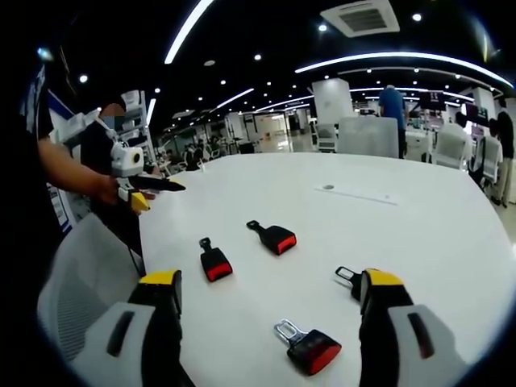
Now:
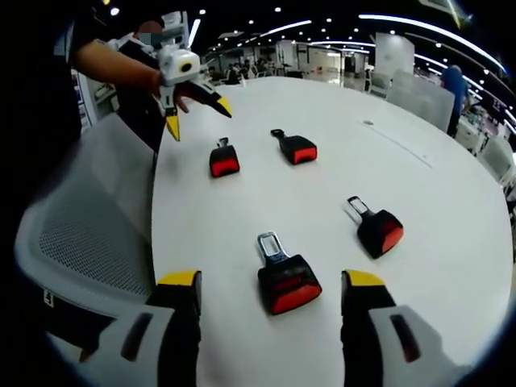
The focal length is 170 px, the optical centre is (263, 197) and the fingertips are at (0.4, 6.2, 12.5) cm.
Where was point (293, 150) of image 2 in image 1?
[275, 243]
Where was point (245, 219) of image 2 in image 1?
[254, 313]
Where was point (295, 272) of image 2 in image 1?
[316, 343]
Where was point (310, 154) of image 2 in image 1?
[290, 242]
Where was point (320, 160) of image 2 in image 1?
[299, 243]
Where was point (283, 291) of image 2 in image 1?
[312, 358]
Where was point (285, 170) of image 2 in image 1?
[271, 261]
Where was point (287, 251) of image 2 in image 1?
[302, 329]
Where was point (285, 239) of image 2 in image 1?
[297, 321]
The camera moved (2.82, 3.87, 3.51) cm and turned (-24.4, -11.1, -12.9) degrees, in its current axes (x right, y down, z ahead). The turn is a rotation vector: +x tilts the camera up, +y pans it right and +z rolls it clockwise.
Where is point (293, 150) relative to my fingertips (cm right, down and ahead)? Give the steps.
Match in image 1: (275, 243)
Lens distortion: too large to triangulate
Estimated depth ≈ 27.1 cm
Right of the camera ≈ 4.8 cm
Down from the camera ≈ -7.8 cm
From the fingertips = (right, down, depth) − fingertips = (4.8, -7.8, 27.1) − (0.4, 6.2, 12.5) = (4.4, -14.0, 14.6) cm
Would closing now pinch that exact spot? no
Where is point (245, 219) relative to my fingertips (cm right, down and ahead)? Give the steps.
Match in image 1: (254, 313)
Lens distortion: too large to triangulate
Estimated depth ≈ 21.4 cm
Right of the camera = (x − centre x) × depth / focal length = (245 − 263) × 21.4 / 170 = -2.3 cm
Down from the camera = (y − centre y) × depth / focal length = (219 − 197) × 21.4 / 170 = 2.8 cm
From the fingertips = (right, down, depth) − fingertips = (-2.3, 2.8, 21.4) − (0.4, 6.2, 12.5) = (-2.7, -3.4, 8.9) cm
Would closing now pinch that exact spot? no
